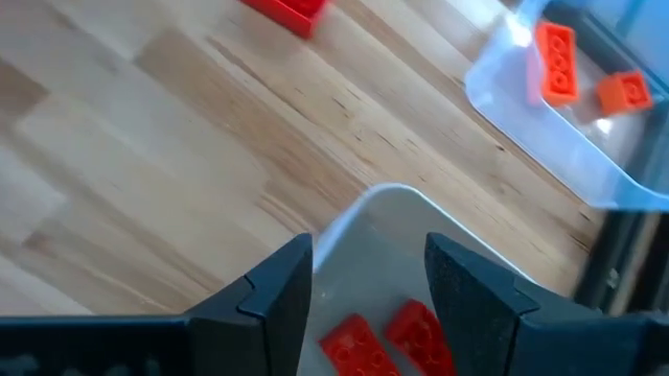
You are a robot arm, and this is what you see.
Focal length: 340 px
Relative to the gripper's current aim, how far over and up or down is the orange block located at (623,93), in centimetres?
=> 23.7 to the right / 3.1 up
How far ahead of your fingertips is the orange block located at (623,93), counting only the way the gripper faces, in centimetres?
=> 20.9
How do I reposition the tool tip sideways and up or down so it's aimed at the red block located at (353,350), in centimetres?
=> 0.2 to the left / 12.0 down
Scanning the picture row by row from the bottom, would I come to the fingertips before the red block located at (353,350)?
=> no
